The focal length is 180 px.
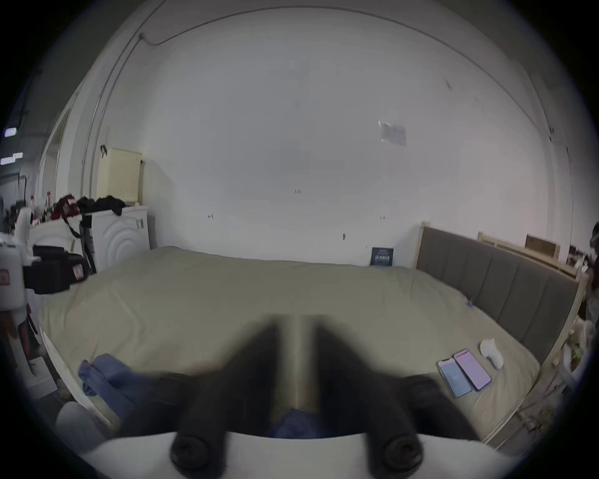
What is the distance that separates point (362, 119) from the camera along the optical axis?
1027mm

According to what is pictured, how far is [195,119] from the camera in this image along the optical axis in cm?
105.9

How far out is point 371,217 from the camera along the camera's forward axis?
3.823 ft

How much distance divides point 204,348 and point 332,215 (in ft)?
3.41

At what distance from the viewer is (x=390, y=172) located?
1.10 meters

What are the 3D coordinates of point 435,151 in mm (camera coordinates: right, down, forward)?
(1087, -710, 1031)

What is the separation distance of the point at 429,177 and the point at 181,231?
2025 millimetres

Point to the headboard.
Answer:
[505, 285]

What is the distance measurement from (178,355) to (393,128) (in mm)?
1664

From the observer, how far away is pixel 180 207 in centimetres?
120.5

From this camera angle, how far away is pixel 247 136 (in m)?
1.09

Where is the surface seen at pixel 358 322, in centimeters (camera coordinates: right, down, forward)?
(20.4, 28.5, 55.0)

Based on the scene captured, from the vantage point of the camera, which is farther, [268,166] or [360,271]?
[268,166]

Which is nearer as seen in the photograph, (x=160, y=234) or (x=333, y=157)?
(x=333, y=157)

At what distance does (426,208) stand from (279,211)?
3.666 feet

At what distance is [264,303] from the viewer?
2.097 ft

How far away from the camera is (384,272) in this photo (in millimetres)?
1019

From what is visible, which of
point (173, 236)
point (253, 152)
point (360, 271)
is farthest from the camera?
point (173, 236)
